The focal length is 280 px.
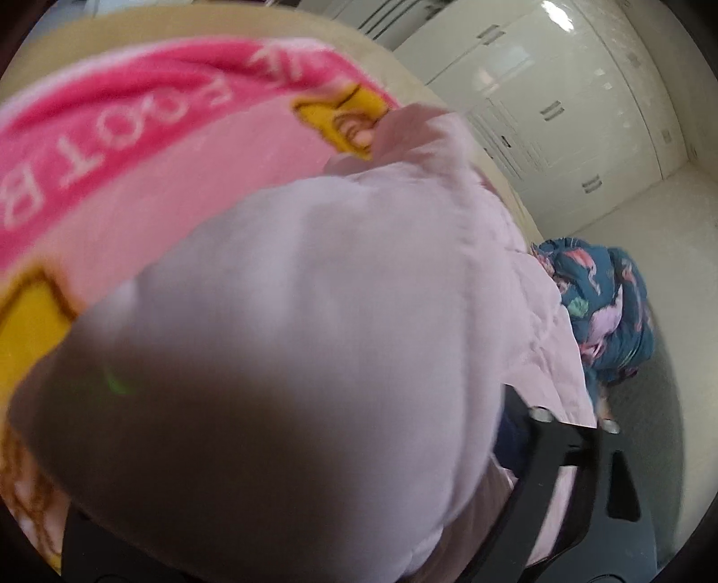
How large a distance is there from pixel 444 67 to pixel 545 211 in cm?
163.9

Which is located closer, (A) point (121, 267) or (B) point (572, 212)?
(A) point (121, 267)

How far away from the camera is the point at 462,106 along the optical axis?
182.5cm

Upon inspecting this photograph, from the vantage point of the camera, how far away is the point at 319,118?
243mm

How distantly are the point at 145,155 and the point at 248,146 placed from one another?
3.06 inches

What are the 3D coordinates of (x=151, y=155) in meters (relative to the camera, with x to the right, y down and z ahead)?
(-0.123, -0.077, 0.116)

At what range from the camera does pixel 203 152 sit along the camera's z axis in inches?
5.63

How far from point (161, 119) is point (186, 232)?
0.094m

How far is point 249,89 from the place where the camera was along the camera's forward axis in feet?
0.622

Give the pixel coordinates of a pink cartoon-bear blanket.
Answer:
[135, 148]

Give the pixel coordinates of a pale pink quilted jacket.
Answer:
[314,323]

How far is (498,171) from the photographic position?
1.243 metres

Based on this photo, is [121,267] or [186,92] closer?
[121,267]

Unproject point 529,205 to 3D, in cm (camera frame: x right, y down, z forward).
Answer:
(164.5, -77.3, 222.6)

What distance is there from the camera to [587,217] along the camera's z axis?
2018 millimetres

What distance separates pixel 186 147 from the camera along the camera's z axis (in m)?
0.135

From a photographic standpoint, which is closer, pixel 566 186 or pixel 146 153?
pixel 146 153

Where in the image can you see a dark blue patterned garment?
[601, 310]

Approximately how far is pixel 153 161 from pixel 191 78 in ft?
0.308

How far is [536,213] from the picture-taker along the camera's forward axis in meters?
2.246
